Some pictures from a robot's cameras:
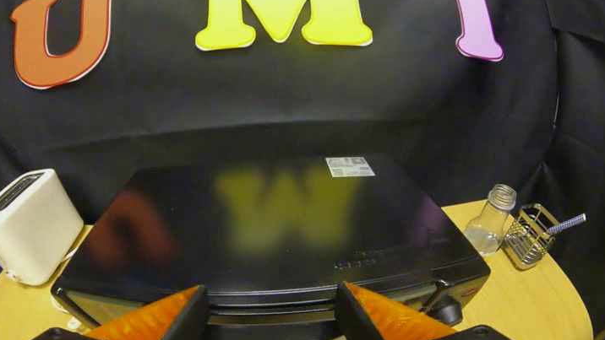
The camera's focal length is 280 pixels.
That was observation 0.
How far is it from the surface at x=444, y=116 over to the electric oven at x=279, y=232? 51.1 cm.
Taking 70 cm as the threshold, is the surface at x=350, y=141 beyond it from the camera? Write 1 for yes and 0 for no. 0
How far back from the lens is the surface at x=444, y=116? 52.8 cm.
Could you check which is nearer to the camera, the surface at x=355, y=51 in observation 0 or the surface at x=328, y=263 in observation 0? The surface at x=328, y=263 in observation 0.
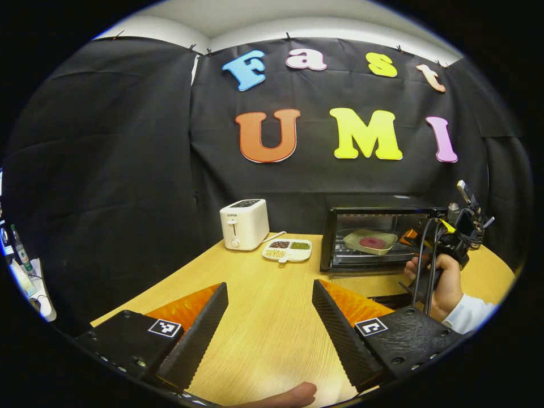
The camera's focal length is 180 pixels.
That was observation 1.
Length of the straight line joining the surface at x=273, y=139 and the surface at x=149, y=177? 56.9 cm.
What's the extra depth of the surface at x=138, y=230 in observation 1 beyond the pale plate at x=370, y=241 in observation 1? 12.3 cm.
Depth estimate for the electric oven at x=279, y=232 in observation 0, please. 18.5 cm.
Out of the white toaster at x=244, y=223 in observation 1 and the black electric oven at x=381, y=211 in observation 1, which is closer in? The black electric oven.
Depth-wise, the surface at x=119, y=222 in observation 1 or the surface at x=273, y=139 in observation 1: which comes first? The surface at x=119, y=222 in observation 1.
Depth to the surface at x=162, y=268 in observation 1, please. 65.9 cm.
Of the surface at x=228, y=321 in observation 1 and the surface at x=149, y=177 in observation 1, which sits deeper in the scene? The surface at x=149, y=177 in observation 1.
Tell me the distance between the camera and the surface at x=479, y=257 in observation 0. 15.3 cm.
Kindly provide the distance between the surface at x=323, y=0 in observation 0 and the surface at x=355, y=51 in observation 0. 12.8 cm.
